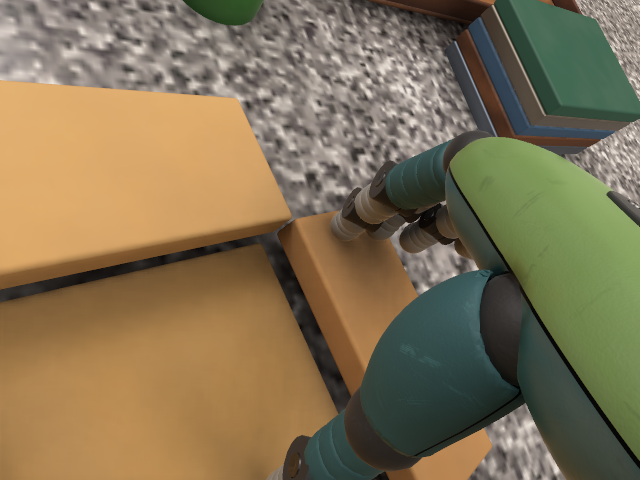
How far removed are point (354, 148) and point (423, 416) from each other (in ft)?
0.661

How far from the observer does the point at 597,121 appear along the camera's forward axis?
1.167 ft

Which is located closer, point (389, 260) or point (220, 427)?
point (220, 427)

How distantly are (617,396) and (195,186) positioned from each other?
14.6cm

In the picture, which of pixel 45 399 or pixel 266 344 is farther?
pixel 266 344

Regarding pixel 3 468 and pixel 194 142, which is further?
pixel 194 142

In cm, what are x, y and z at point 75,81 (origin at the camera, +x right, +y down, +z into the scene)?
(-10.4, -6.7, 21.2)

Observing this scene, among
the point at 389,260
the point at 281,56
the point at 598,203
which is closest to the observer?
the point at 598,203

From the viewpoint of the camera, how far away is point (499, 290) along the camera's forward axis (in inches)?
3.77

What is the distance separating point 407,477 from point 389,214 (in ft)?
0.336

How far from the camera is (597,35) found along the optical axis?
0.384 m

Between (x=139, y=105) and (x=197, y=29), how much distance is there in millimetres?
101

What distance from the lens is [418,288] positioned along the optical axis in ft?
0.880

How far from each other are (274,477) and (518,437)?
6.48 inches

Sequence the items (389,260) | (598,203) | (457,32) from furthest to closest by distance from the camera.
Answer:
(457,32) > (389,260) > (598,203)

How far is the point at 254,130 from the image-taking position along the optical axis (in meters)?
0.252

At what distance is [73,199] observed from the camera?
14.6 cm

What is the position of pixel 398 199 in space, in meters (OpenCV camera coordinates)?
(0.027, -0.014, 0.171)

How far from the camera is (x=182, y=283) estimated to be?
0.610 feet

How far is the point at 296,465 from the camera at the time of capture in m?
0.143

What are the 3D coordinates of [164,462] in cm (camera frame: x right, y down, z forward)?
(-4.8, 6.9, 15.4)

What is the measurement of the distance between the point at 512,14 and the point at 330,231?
0.217 meters

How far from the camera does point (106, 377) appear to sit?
15.3cm
